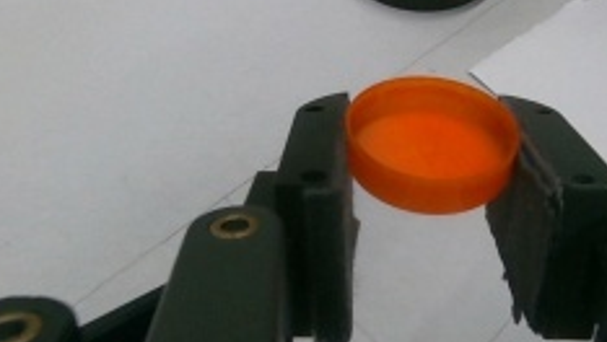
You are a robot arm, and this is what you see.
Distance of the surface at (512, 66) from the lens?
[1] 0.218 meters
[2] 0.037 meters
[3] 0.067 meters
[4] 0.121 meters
1
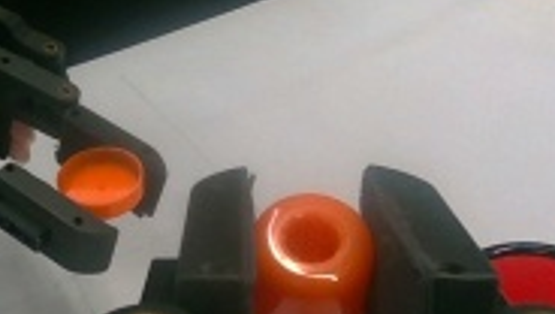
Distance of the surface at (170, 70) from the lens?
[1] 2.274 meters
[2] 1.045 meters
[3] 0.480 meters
3
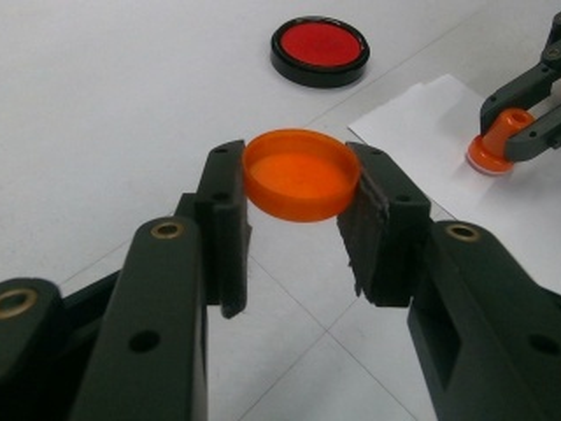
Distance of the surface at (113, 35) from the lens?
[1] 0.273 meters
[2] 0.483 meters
1
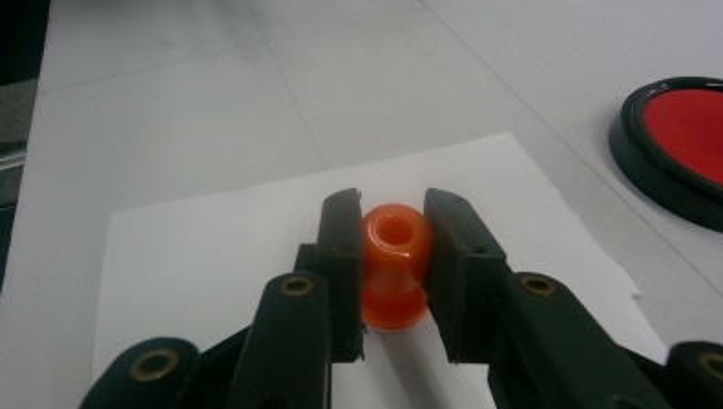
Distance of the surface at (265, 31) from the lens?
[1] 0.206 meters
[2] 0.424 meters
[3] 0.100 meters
1
